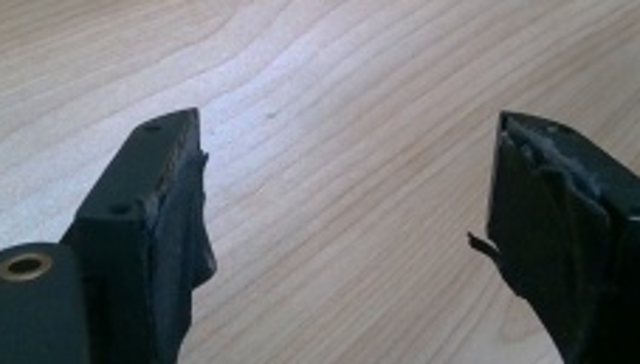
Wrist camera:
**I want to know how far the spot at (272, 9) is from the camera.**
0.199m

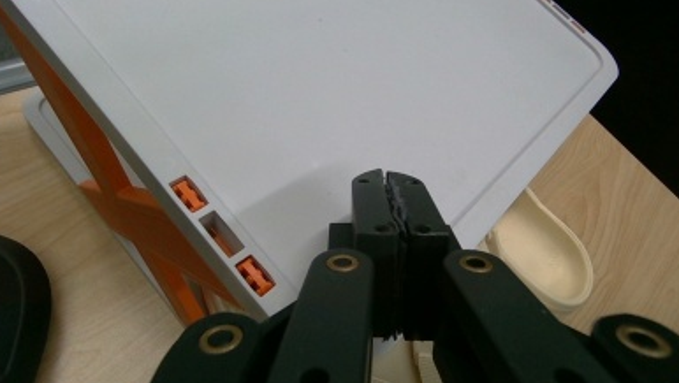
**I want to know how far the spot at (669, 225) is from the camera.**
0.448m

